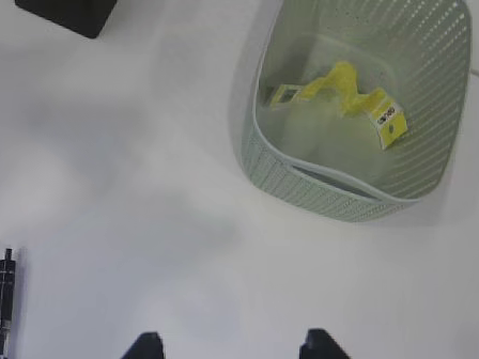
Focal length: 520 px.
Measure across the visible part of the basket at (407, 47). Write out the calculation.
True size ≈ 16.8 cm
Edge pixels: (258, 76), (459, 123)
Apparent size = √((459 - 258)² + (123 - 76)²) = 206 px
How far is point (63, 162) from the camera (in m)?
0.415
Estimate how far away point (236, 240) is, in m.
0.424
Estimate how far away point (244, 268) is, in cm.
41.9
